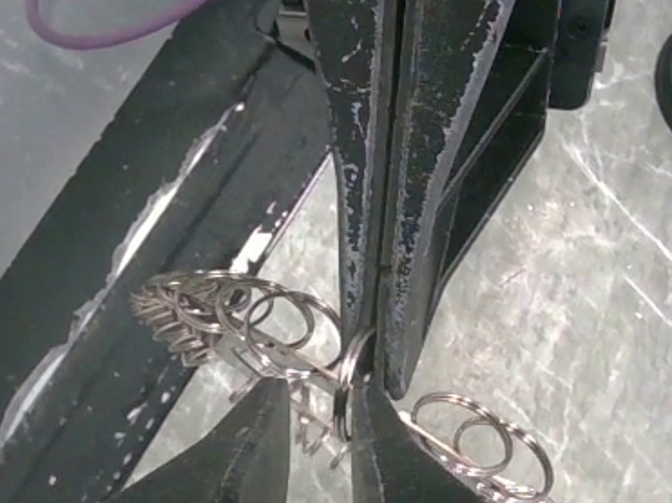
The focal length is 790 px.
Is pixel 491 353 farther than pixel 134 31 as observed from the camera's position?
No

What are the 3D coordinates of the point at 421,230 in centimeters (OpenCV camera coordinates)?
(1.6, -0.4, 14.4)

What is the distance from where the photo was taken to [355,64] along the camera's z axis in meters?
0.142

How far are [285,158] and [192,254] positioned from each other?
0.260 feet

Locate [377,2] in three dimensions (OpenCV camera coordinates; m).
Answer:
(0.007, -0.043, 0.138)

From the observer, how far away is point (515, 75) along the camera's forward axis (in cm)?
16.7

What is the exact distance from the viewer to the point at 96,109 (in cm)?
47.1

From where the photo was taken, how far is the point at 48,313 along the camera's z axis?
0.438 m

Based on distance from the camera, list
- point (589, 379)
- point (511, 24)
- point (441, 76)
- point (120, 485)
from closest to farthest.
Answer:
1. point (441, 76)
2. point (511, 24)
3. point (120, 485)
4. point (589, 379)

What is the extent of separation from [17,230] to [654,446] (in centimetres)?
38.4

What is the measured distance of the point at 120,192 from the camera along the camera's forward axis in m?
0.458

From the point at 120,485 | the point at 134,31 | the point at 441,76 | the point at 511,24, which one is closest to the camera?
the point at 441,76

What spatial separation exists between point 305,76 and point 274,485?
393 mm

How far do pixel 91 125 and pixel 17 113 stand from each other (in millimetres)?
44

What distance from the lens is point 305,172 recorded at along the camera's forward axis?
0.471 m

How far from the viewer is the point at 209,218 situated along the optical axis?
0.459 metres

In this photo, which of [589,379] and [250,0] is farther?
[250,0]

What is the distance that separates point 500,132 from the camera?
182mm

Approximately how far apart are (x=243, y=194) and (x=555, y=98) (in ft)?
0.973

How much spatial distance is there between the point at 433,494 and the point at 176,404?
36.5 centimetres

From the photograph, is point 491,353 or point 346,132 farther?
point 491,353

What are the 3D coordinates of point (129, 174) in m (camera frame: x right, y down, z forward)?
(-0.120, -0.044, 0.461)

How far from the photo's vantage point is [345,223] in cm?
14.9
